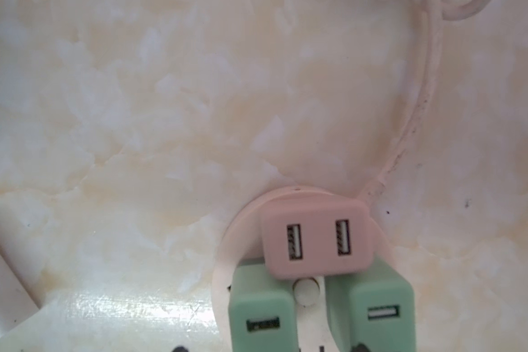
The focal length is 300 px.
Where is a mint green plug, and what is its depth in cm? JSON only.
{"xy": [262, 315], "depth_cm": 11.5}
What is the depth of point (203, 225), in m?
0.18
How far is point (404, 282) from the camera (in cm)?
11.6
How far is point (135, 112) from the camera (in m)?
0.18
